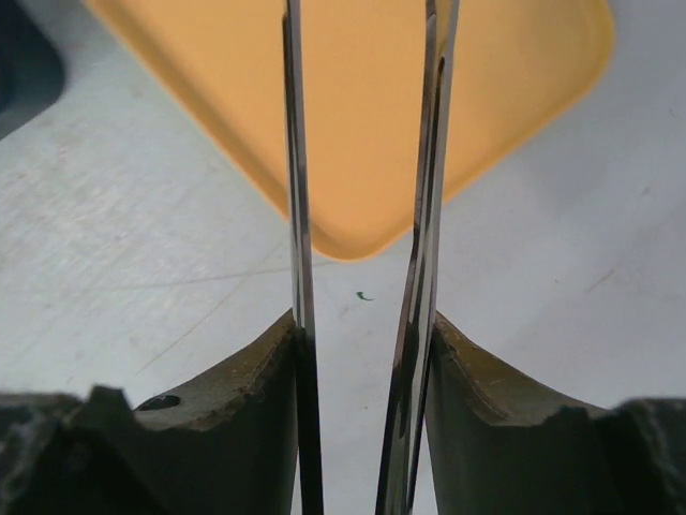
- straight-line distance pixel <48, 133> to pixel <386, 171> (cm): 19.5
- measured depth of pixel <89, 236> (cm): 29.1
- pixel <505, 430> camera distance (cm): 5.5
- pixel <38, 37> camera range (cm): 23.9
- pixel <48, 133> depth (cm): 26.6
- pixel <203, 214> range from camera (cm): 29.2
